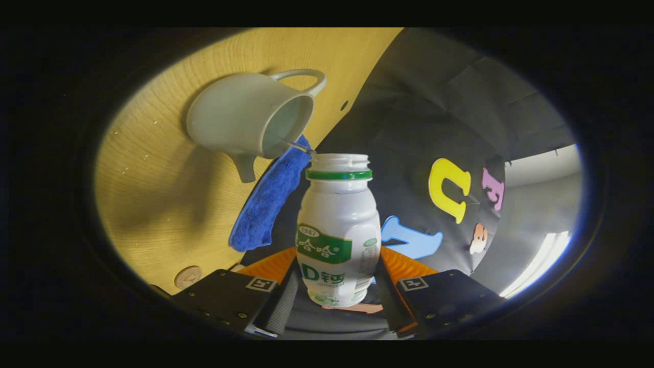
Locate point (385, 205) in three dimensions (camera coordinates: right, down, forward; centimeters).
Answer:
(20.5, 3.6, 51.9)

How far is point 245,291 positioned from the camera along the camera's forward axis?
5.6cm

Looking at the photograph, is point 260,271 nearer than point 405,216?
Yes

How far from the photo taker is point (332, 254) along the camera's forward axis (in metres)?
0.087

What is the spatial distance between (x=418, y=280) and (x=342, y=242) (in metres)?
0.058

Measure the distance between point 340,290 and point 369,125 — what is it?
0.635m

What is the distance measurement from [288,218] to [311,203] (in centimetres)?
38.0

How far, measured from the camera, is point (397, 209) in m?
0.521

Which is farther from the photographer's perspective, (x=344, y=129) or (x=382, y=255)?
(x=344, y=129)

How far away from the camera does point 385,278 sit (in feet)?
0.282

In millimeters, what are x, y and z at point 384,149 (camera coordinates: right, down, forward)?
(220, -203, 537)

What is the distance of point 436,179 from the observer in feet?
1.694

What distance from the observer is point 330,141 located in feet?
1.740

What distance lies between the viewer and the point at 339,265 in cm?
9.0

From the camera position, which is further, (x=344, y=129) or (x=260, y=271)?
(x=344, y=129)

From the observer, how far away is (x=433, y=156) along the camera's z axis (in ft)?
1.721

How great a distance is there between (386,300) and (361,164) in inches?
4.11

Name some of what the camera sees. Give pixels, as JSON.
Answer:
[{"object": "round coaster", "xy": [188, 276]}, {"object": "blue cloth", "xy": [265, 202]}, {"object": "white teapot", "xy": [245, 119]}]
